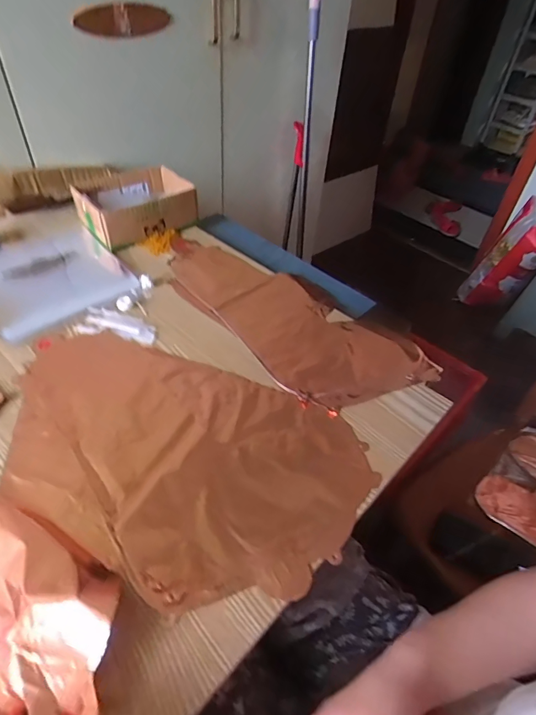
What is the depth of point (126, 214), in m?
0.762
